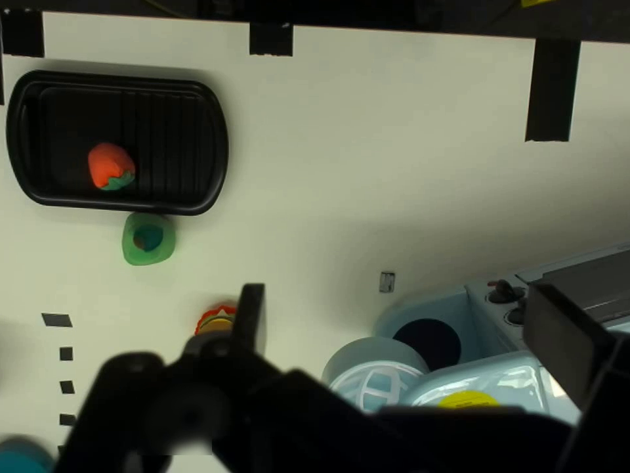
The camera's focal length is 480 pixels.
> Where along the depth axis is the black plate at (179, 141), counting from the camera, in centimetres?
56.5 cm.
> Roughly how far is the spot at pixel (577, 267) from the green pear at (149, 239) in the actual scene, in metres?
approx 0.465 m
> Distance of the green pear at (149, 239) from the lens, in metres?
About 0.528 m from the camera.
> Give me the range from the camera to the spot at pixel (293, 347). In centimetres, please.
Somewhere near 63.5 cm.
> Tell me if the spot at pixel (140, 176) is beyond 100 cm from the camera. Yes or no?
No
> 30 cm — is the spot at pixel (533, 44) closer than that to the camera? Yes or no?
No
